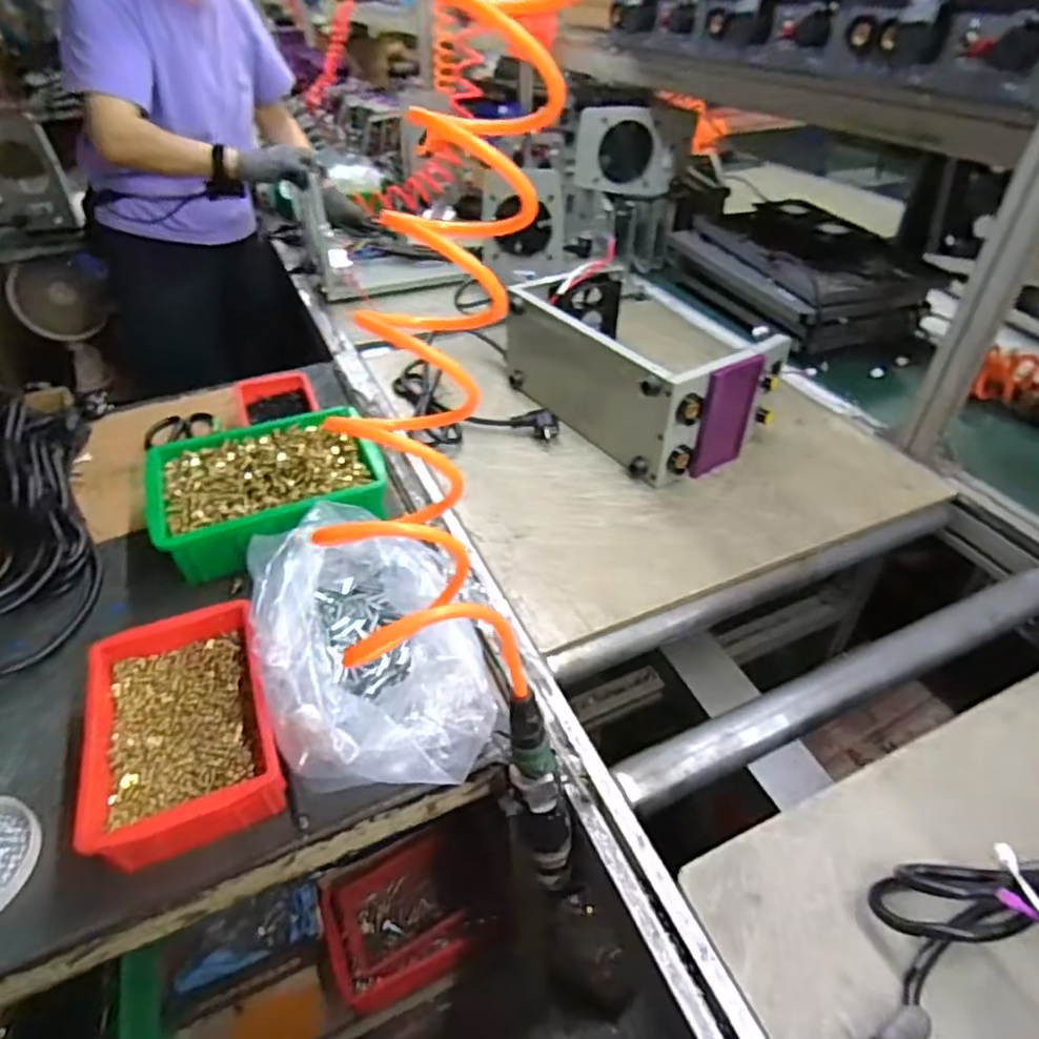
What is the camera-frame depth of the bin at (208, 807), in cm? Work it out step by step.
Opposite edges: (179, 614), (178, 856)
True size across the view ≈ 20.3 cm
Size in the image = √((179 - 178)² + (856 - 614)²) = 242 px
Focal length ≈ 650 px
Distance = focal length · true size / size in the image = 650 · 20.3 / 242 = 54.5 cm
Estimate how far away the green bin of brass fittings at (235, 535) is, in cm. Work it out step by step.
Opposite edges: (144, 522), (386, 469)
True size across the view ≈ 29.6 cm
Size in the image = √((386 - 144)² + (522 - 469)²) = 248 px
Distance = focal length · true size / size in the image = 650 · 29.6 / 248 = 77.6 cm
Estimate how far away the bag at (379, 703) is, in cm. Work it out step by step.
Opposite edges: (330, 501), (330, 793)
True size across the view ≈ 26.2 cm
Size in the image = 793 - 501 = 292 px
Distance = focal length · true size / size in the image = 650 · 26.2 / 292 = 58.3 cm
